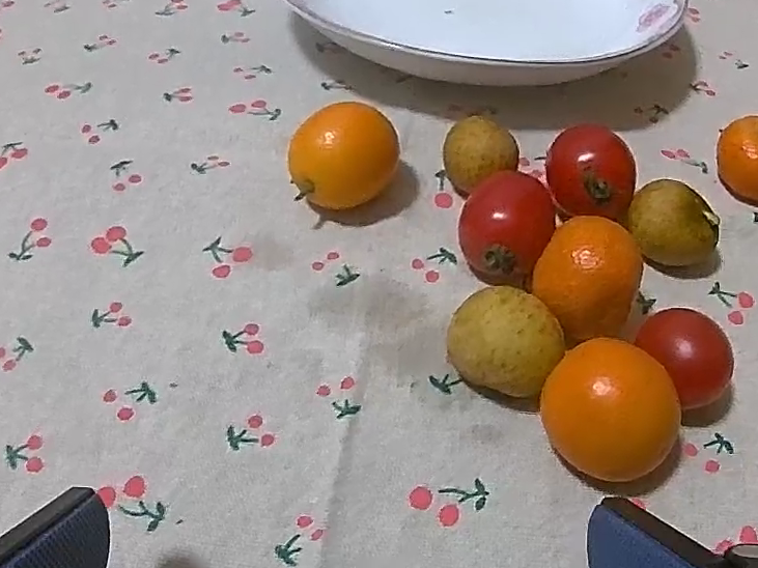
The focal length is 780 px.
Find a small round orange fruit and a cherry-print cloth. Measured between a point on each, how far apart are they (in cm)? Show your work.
Small round orange fruit: at (341, 153), depth ~ 22.9 cm
Cherry-print cloth: at (47, 266), depth ~ 23.1 cm
Gap in the image plane ~ 9.9 cm
Depth gap = 23.1 - 22.9 = 0.2 cm
Straight-line distance = sqrt(gap in the image plane**2 + depth gap**2) = sqrt(9.9**2 + 0.2**2) = 9.9 cm
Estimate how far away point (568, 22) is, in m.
0.31
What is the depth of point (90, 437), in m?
0.20
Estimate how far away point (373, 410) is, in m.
0.20
